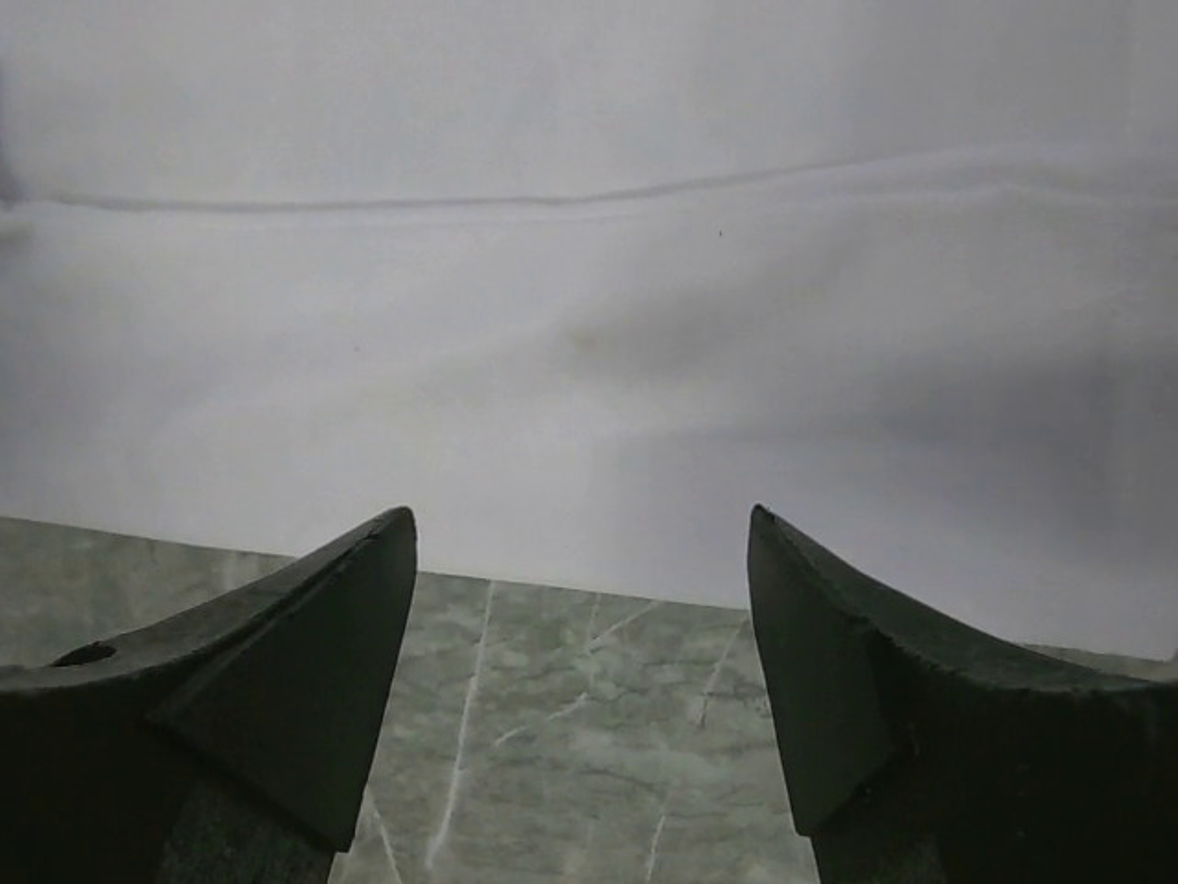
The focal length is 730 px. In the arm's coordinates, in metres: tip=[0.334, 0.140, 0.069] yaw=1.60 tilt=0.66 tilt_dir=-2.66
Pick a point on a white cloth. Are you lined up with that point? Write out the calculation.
White cloth: at (578, 280)
Where the gripper would land if it went straight down: (655, 446)
Error right in the picture ~ -0.022 m
Error up in the picture ~ 0.045 m
Picture right, in the arm's axes = (cos(yaw), sin(yaw)) = (cos(1.60), sin(1.60)) = (-0.029, 1.000)
Picture up, in the arm's axes = (-sin(yaw), cos(yaw)) = (-1.000, -0.029)
Move = error right * picture right + error up * picture up = -0.022 * (-0.029, 1.000) + 0.045 * (-1.000, -0.029) = (-0.044, -0.023) m
Target = tip + move = (0.334, 0.140) + (-0.044, -0.023) = (0.290, 0.117) m
Length of the move = sqrt((-0.044)**2 + (-0.023)**2) = 0.050 m
Lined up (within 0.02 m)? 0.050 >= 0.02, so no
